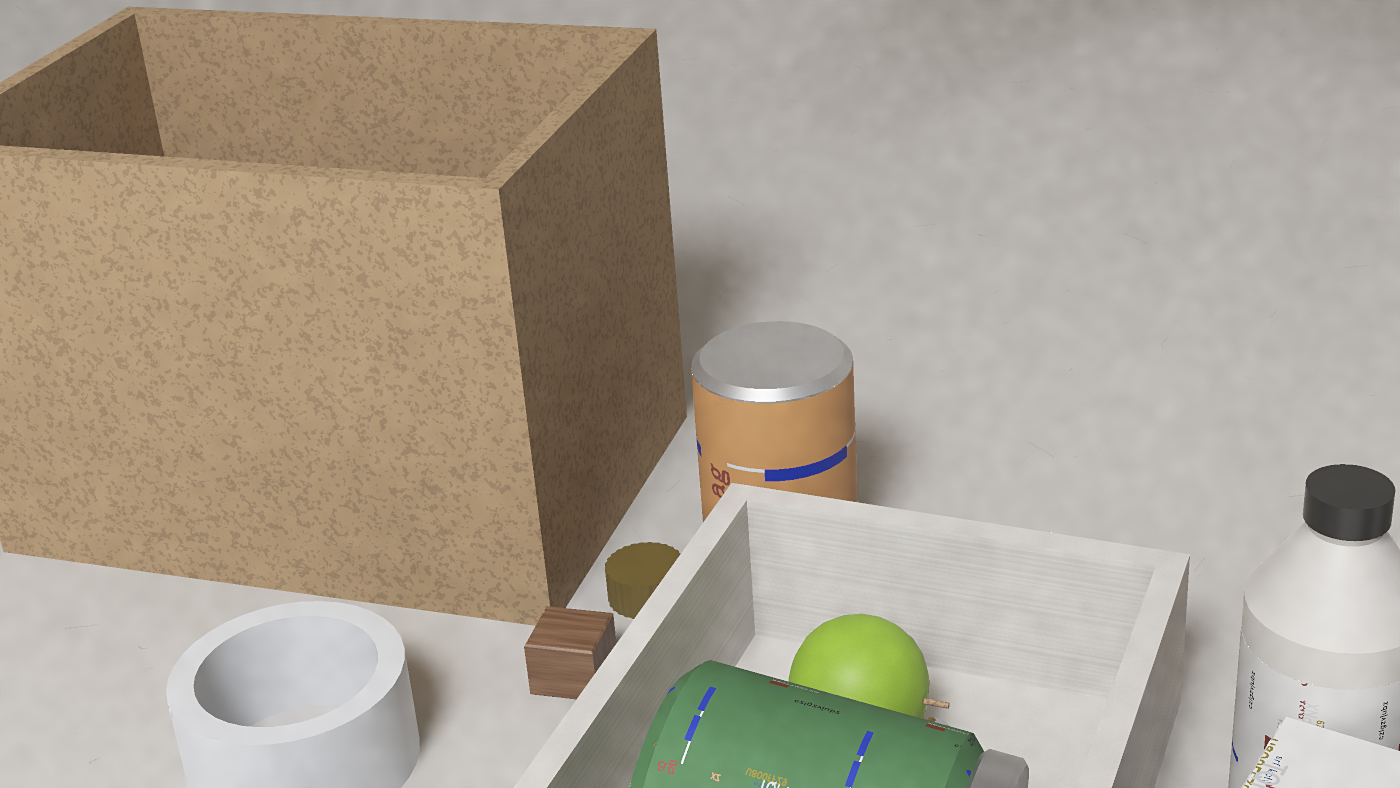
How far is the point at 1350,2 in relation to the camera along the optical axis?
5.282 ft

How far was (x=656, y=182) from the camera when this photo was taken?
1007 mm

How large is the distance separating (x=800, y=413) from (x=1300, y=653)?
10.33 inches

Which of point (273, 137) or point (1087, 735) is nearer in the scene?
point (1087, 735)

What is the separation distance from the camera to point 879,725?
0.651 m

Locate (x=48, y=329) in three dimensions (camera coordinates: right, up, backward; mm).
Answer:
(-303, 30, -933)

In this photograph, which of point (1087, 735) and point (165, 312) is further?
point (165, 312)

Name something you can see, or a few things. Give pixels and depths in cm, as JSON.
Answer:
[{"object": "block", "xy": [567, 650], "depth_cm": 86.5}]

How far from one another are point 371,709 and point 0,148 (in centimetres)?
31.3

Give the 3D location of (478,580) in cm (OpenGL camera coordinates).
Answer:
(-10.2, -8.6, -92.7)

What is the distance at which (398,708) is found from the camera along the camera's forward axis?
823 mm

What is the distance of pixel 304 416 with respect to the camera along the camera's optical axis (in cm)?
91.1

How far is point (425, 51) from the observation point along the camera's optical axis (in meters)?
1.019

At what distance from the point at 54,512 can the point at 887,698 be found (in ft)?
1.462

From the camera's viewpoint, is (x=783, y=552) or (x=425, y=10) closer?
(x=783, y=552)

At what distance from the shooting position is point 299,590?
0.965 meters

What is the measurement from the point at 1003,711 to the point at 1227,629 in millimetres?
119

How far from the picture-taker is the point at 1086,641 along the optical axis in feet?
2.754
